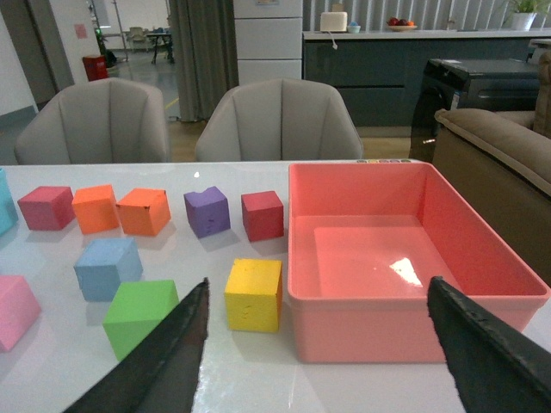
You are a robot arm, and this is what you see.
> Find which of the spot at pixel <126, 126> and the spot at pixel <305, 187> lies farther from the camera.
[A] the spot at pixel <305, 187>
[B] the spot at pixel <126, 126>
[B]
> How much further from the camera does the spot at pixel <95, 182> appear to be than the spot at pixel <75, 303>?
[A] 201 mm
[B] 329 mm
[B]
> What distance separates the spot at pixel <229, 284> from the spot at pixel <75, 303>?
[A] 30 mm
[B] 231 mm
[C] 117 mm
[D] 59 mm
[B]
> Say whether the spot at pixel <451, 358> is located less than 60 mm from the camera that shot this.
[A] Yes
[B] No
[B]
> So how far away from us is the spot at pixel <229, 284> in this picture?
[A] 199 mm
[B] 51 mm
[C] 101 mm
[D] 392 mm
[D]
